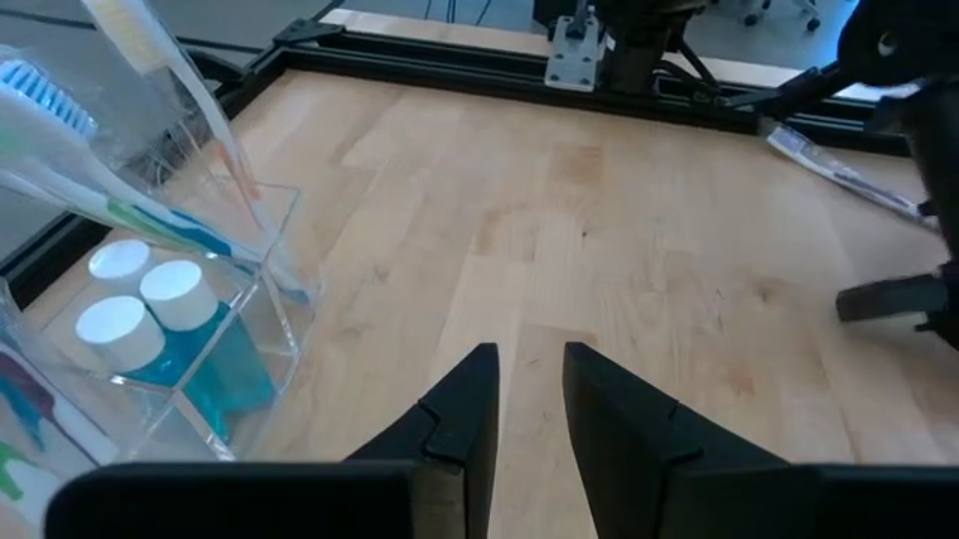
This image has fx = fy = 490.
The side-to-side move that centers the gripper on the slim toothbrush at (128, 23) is 13.2 cm to the left.
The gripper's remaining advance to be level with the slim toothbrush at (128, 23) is 8.7 cm.
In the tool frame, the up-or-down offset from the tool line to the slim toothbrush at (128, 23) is 8.0 cm up.
